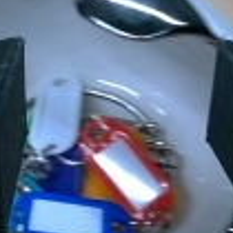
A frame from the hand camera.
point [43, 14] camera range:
19.5 centimeters
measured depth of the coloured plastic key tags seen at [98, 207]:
19.2 centimeters
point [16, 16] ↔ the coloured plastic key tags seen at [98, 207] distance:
8.3 centimeters
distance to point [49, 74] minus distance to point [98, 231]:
3.5 centimeters
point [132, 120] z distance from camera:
21.3 centimeters
